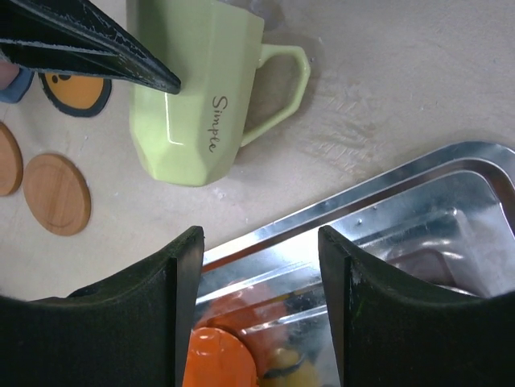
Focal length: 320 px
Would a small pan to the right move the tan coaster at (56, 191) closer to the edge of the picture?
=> yes
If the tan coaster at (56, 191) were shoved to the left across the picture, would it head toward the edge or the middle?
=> the edge
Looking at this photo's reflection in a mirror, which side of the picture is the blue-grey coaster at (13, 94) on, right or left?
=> right
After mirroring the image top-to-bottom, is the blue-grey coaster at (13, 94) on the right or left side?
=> left
